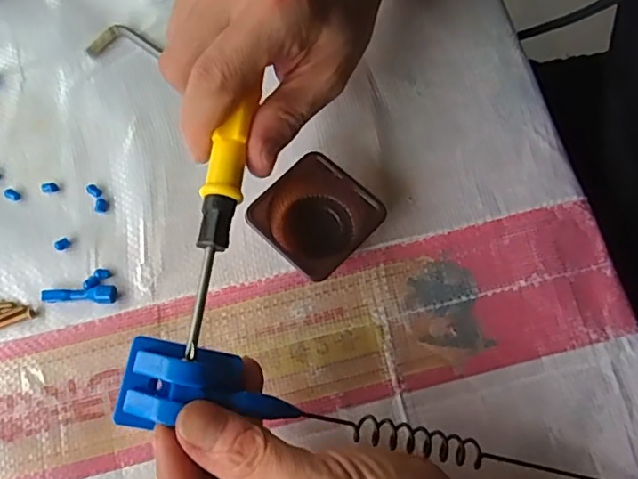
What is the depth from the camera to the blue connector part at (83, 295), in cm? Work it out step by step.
Edges: (41, 294), (118, 294)
Actual size across the view ≈ 4.0 cm
Size in pixels = 118 - 41 = 77 px
Focal length ≈ 570 px
Distance = focal length * actual size / size in pixels = 570 * 4.0 / 77 = 29.6 cm
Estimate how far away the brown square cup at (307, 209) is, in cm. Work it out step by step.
Edges: (278, 178), (355, 251)
Actual size across the view ≈ 5.5 cm
Size in pixels = sqrt((355 - 278)^2 + (251 - 178)^2) = 106 px
Distance = focal length * actual size / size in pixels = 570 * 5.5 / 106 = 29.6 cm
